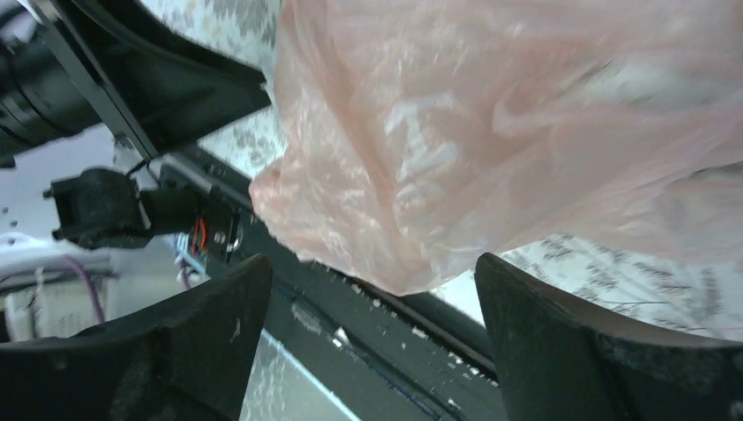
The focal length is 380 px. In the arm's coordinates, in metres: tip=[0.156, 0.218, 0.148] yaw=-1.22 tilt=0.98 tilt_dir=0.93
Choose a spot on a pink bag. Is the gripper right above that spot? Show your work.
Pink bag: at (437, 138)
Going straight down, the gripper lands at: (469, 234)
Error right in the picture ≈ -0.016 m
Error up in the picture ≈ 0.054 m
Picture right, in the arm's axes = (cos(yaw), sin(yaw)) = (cos(-1.22), sin(-1.22)) = (0.344, -0.939)
Picture up, in the arm's axes = (-sin(yaw), cos(yaw)) = (0.939, 0.344)
Move = error right * picture right + error up * picture up = -0.016 * (0.344, -0.939) + 0.054 * (0.939, 0.344) = (0.045, 0.034) m
Target = tip + move = (0.156, 0.218) + (0.045, 0.034) = (0.201, 0.252) m
Length of the move = sqrt(0.045^2 + 0.034^2) = 0.056 m
Lined up (within 0.02 m)? 0.056 >= 0.02, so no
